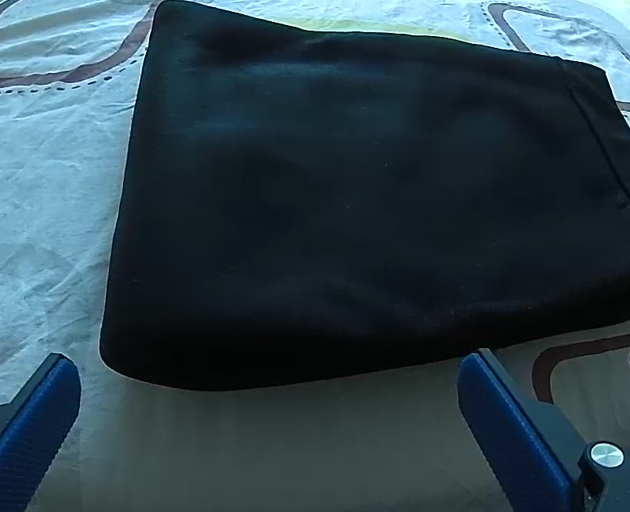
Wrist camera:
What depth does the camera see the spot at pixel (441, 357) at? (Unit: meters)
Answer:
0.167 meters or so.
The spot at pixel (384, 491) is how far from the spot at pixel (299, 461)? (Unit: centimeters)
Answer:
Just about 3.4 centimeters.
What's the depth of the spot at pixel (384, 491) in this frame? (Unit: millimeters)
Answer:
It's 164 millimeters away.
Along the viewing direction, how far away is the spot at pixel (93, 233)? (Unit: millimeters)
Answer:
About 215 millimeters.
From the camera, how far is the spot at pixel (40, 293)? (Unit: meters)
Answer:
Depth: 0.189 meters.
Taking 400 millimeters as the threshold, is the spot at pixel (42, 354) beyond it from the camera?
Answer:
No.
